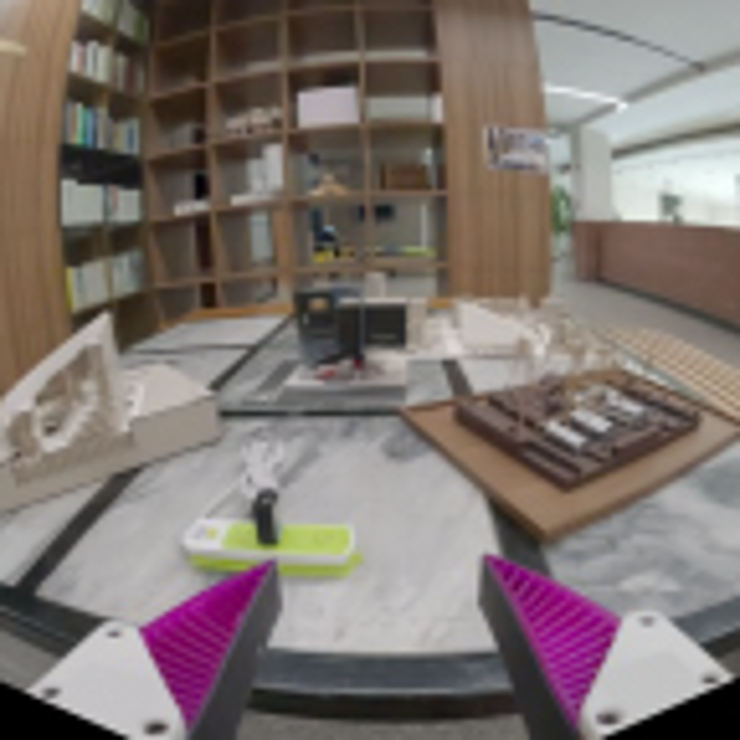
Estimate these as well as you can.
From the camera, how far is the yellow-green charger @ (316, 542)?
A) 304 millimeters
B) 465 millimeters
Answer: B) 465 millimeters
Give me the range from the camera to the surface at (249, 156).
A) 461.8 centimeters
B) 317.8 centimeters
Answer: B) 317.8 centimeters
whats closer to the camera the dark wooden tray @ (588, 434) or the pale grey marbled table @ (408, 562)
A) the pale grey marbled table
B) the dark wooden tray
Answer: A) the pale grey marbled table
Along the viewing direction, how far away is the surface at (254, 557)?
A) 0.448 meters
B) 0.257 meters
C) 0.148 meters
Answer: A) 0.448 meters
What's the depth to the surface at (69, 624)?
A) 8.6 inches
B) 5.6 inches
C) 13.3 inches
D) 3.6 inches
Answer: C) 13.3 inches
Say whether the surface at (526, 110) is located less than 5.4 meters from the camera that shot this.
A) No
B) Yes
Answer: B) Yes
